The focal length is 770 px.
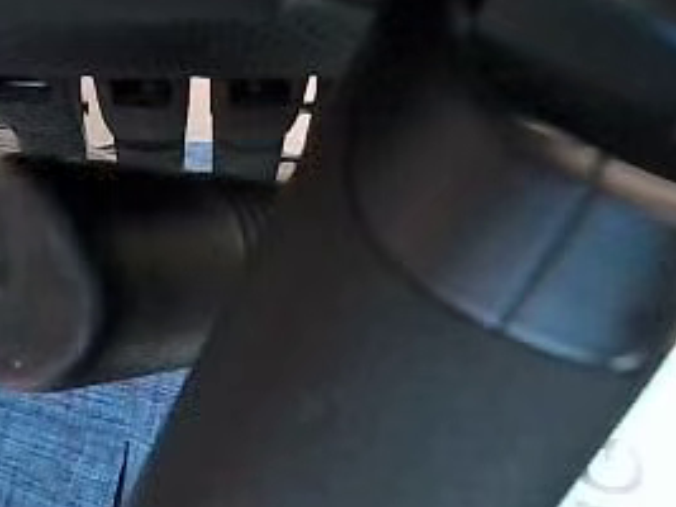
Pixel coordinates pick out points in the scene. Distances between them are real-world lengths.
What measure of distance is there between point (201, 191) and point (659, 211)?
7.6 centimetres

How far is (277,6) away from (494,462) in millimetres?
40

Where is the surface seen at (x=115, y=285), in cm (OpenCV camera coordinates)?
(-2.9, 0.4, 9.8)

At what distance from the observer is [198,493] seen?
0.065 m

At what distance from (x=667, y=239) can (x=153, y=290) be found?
65 mm

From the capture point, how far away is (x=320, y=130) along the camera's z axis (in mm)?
67

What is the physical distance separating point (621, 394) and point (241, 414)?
0.029 metres

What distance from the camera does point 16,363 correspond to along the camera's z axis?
98 mm

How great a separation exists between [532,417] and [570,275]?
0.012 metres

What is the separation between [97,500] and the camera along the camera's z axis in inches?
10.78

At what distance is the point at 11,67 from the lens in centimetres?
8.3

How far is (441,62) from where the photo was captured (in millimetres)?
59

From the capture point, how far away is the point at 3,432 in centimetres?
30.5

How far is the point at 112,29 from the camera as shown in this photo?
2.68 inches

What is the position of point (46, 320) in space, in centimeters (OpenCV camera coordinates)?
(-3.8, 0.8, 9.6)

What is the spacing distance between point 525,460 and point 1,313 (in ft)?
0.229

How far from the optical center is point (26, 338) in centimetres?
9.7

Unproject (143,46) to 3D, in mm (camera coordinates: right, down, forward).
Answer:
(-19, -20, 76)

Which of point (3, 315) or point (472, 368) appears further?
point (3, 315)

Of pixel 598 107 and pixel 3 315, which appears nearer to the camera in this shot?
pixel 598 107
